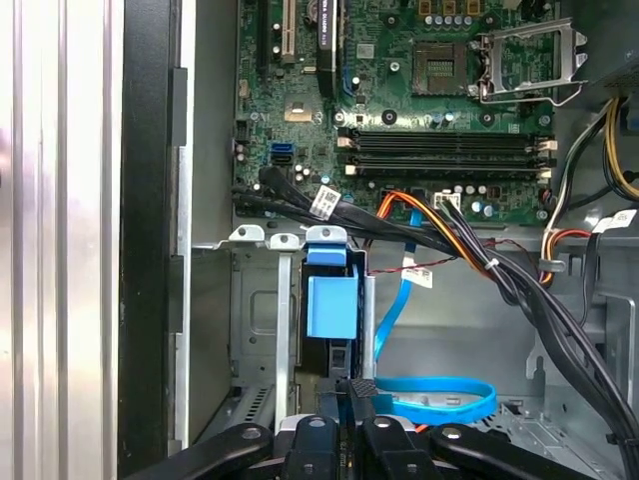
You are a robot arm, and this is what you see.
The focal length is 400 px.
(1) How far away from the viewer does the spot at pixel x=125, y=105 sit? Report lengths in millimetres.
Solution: About 155 millimetres.
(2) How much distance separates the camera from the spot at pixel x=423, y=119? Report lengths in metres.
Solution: Estimated at 0.305 metres.
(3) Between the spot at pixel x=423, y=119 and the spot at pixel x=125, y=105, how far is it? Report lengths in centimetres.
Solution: About 22.2 centimetres.
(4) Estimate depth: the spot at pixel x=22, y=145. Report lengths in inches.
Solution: Somewhere near 13.4 inches.
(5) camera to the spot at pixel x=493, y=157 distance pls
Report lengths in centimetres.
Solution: About 29.7 centimetres.
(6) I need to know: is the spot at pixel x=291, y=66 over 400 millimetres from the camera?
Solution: No
